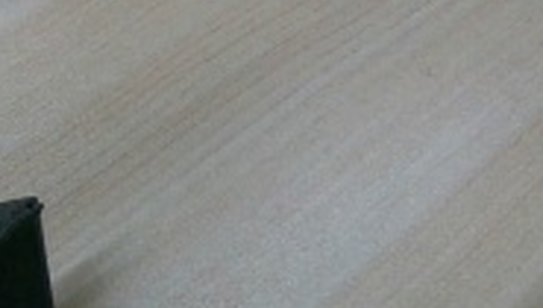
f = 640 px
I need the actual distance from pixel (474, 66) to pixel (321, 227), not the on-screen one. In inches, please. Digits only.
1.7
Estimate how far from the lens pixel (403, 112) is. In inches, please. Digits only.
4.5
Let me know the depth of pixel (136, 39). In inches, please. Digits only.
4.9
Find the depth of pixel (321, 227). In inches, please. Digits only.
4.1
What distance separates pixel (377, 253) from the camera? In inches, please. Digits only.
4.0
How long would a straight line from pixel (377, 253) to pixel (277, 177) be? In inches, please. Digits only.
0.8
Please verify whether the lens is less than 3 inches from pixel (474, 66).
Nope.
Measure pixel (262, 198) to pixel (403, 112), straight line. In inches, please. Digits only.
1.2
